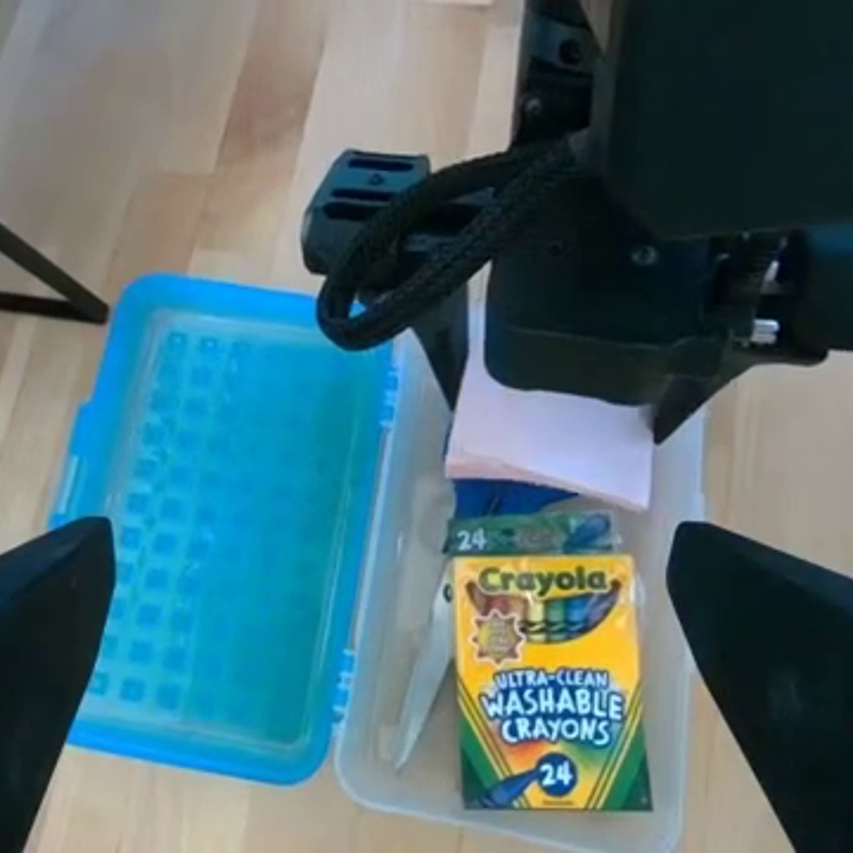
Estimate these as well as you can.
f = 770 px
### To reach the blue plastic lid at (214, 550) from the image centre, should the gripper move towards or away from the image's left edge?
Towards

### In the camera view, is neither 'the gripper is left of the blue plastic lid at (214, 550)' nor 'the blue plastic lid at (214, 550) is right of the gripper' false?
No

